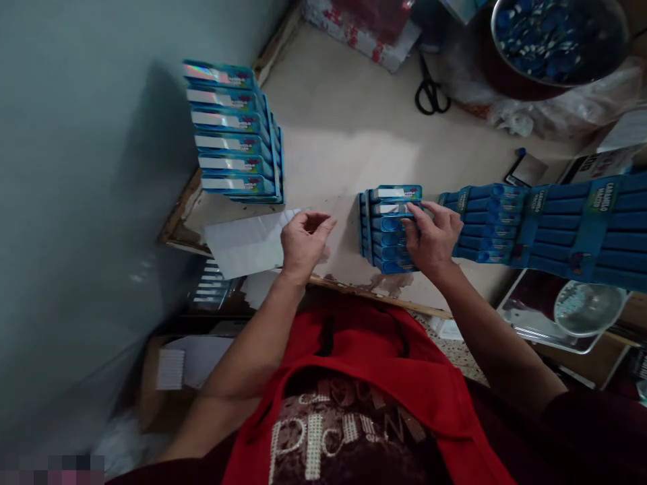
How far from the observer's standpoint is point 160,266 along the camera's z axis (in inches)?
27.72

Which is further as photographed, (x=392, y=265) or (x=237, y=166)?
(x=392, y=265)

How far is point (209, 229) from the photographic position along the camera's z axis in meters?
0.564

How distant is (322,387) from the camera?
0.712ft

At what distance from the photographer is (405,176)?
52.6 centimetres

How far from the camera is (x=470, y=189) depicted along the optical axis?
1.312ft

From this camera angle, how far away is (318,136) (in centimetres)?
50.1

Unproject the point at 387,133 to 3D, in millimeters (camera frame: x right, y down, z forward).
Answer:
(160, -363, 500)

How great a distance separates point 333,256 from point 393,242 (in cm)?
24.6

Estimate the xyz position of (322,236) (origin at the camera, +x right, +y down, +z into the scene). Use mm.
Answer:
(2, -12, 340)

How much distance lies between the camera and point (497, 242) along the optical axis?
1.203 feet

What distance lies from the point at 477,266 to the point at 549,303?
0.270 meters

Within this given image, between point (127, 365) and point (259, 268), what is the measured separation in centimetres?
69.6

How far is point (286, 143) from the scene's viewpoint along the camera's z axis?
500 millimetres

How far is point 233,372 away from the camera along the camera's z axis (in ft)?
0.996

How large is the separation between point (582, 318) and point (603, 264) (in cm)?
63.5

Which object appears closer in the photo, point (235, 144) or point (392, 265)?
point (235, 144)

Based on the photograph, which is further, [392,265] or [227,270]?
[227,270]

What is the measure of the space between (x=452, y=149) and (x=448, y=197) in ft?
0.582

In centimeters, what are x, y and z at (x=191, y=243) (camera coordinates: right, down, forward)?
(-29.1, 0.2, 56.6)

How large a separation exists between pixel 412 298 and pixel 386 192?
1.521 ft
